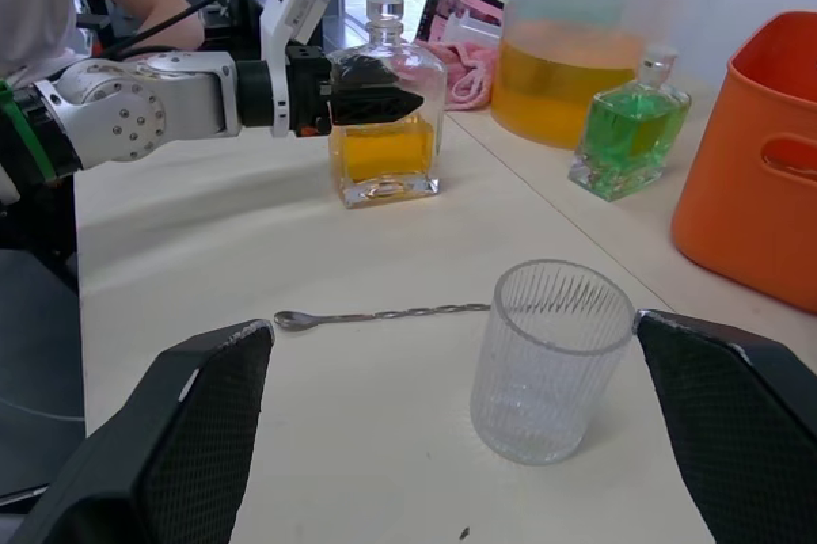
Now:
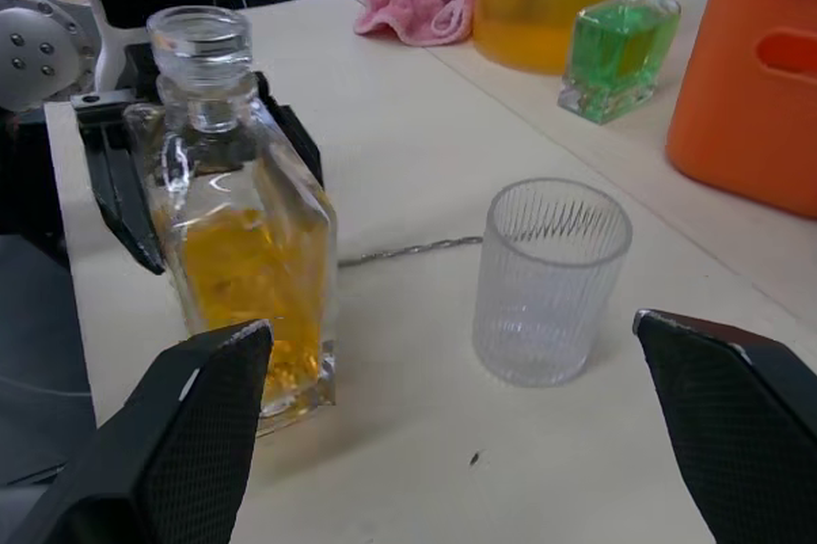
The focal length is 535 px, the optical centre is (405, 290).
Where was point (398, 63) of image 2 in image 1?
hidden
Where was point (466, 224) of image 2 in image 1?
[471, 294]
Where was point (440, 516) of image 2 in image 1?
out of view
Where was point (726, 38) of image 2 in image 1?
[734, 136]
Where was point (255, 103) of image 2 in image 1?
moved
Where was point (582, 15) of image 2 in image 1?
[597, 98]
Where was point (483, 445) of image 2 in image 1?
[472, 521]
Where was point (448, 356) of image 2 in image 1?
[445, 424]
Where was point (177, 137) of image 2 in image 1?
moved
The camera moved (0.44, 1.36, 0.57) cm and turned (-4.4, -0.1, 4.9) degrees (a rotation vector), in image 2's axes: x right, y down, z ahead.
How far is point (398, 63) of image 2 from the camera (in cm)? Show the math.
Same point in image 1: hidden, so can't triangulate
Depth ~ 58.2 cm
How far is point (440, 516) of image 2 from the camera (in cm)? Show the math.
Same point in image 1: out of view, so can't triangulate
Depth ~ 24.8 cm
